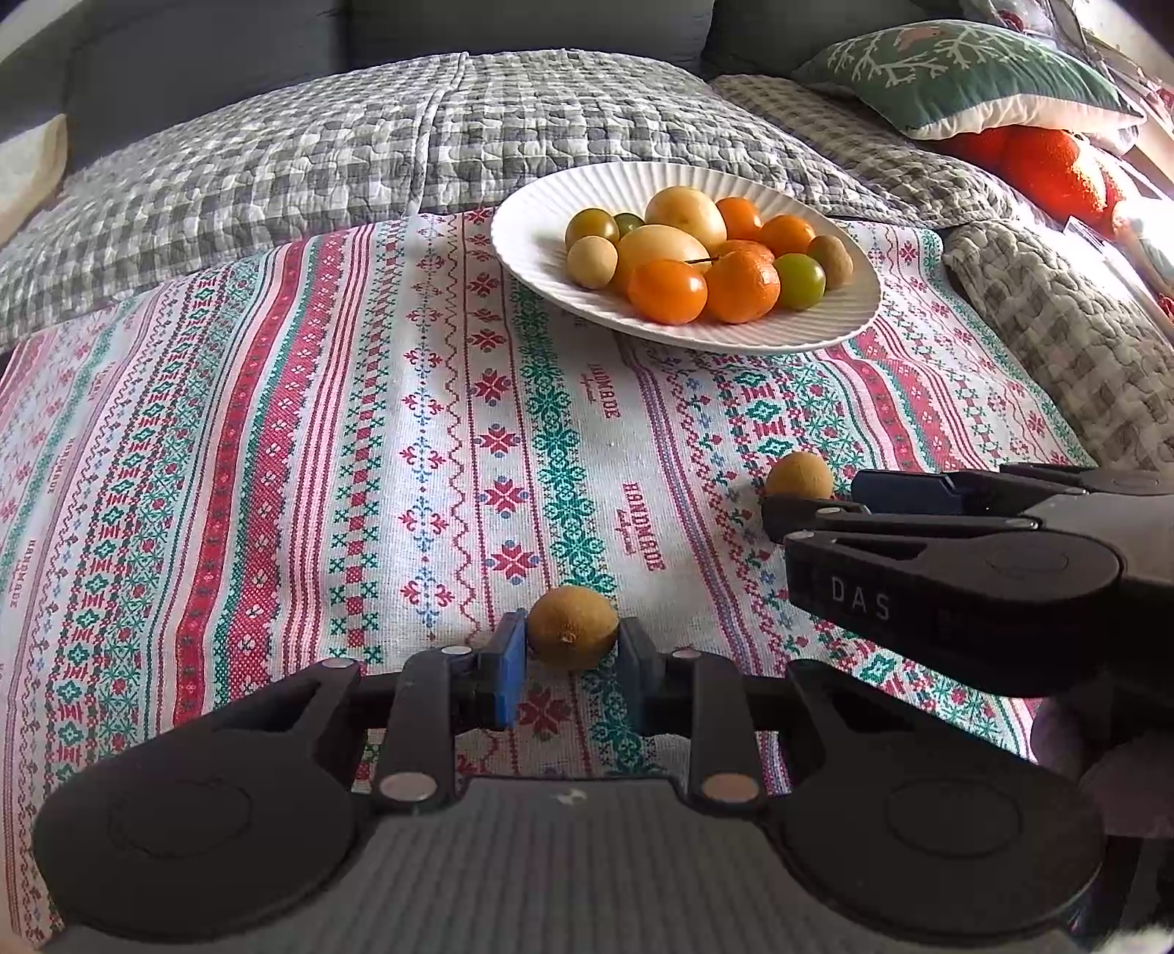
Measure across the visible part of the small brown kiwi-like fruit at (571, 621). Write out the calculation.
Actual span ~ 2.4 cm
Edge pixels: (565, 668), (577, 585)
Span in pixels = sqrt((577 - 565)**2 + (668 - 585)**2) = 84 px
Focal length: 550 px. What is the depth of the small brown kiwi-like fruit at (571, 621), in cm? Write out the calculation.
Depth = focal length * actual span / span in pixels = 550 * 2.4 / 84 = 15.7 cm
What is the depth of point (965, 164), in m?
0.338
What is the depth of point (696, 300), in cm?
22.4
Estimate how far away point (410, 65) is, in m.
0.540
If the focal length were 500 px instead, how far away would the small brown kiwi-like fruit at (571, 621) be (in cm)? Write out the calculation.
Depth = focal length * actual span / span in pixels = 500 * 2.4 / 84 = 14.3 cm
